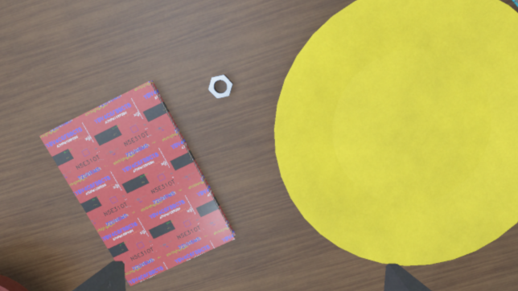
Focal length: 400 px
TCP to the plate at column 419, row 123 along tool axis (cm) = 26
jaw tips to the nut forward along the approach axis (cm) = 25
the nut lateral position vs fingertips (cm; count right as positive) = -4
